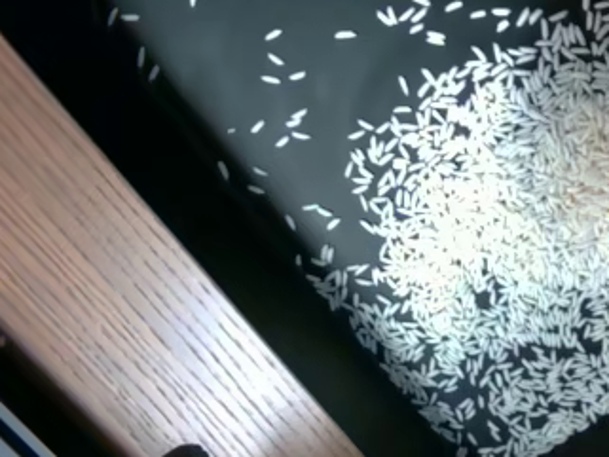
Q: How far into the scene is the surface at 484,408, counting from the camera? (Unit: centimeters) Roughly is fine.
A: 24 cm
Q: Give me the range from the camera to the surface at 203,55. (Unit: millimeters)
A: 236 mm
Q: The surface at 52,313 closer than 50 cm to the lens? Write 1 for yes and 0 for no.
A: 1
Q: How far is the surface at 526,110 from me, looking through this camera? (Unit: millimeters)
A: 209 mm
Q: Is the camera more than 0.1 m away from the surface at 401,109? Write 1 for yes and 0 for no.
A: 1
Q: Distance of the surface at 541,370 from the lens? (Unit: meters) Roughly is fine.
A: 0.23 m
